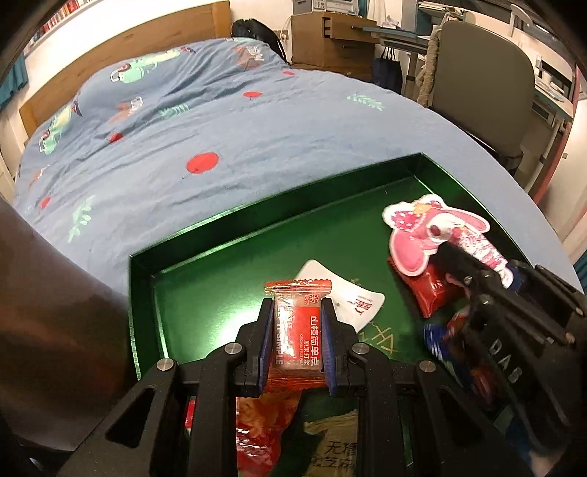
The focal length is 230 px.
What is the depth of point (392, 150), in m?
0.251
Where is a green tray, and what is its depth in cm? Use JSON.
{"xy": [256, 209], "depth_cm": 17.0}
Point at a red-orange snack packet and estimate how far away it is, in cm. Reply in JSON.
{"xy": [299, 330], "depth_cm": 10.1}
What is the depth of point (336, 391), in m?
0.062
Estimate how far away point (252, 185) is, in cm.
21.5
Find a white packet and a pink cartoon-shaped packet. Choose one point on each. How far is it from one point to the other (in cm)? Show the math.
White packet: at (348, 297), depth ~ 14.2 cm
Pink cartoon-shaped packet: at (422, 235), depth ~ 14.3 cm
Difference in the image plane ~ 7.0 cm
Depth difference = 14.3 - 14.2 = 0.1 cm
Straight-line distance = sqrt(difference in the image plane**2 + depth difference**2) = sqrt(7.0**2 + 0.1**2) = 7.0 cm
